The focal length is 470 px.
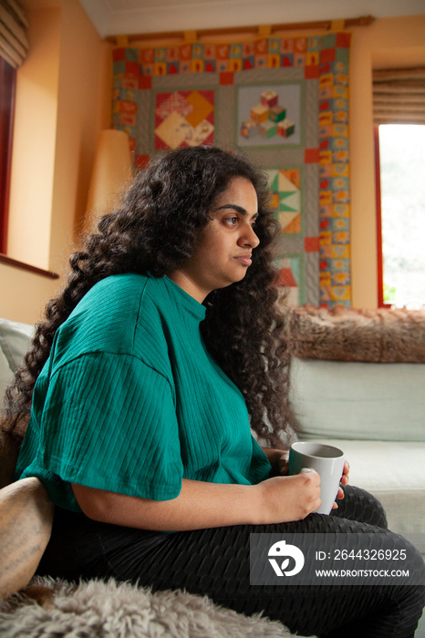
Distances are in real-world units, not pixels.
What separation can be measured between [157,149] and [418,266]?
6.16ft

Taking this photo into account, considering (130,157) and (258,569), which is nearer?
(258,569)

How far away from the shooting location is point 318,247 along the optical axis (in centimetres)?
290

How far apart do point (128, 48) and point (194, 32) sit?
0.45 metres

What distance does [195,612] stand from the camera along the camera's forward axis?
23.9 inches

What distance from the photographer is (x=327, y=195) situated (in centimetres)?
292

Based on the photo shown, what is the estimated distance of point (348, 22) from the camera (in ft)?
9.60

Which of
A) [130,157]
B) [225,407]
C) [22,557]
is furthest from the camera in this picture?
[130,157]

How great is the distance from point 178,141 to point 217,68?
53cm

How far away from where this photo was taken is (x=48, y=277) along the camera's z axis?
2.46 m

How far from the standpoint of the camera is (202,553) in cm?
67

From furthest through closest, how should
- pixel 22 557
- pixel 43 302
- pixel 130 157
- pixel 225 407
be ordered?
pixel 130 157
pixel 43 302
pixel 225 407
pixel 22 557

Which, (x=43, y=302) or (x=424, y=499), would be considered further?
(x=43, y=302)

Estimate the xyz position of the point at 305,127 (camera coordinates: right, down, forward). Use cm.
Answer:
(59, -121, 297)

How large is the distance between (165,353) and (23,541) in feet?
1.06

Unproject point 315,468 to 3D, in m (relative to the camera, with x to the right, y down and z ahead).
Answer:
(0.17, 0.25, 0.79)

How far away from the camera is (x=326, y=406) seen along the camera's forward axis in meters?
1.91

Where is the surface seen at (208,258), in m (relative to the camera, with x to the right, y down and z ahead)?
(-0.01, -0.12, 0.92)

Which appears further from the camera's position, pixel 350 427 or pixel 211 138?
pixel 211 138

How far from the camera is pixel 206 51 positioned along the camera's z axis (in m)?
3.04

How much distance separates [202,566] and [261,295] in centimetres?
71

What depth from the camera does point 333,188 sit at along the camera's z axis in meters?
2.91

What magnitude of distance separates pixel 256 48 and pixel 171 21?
0.58m
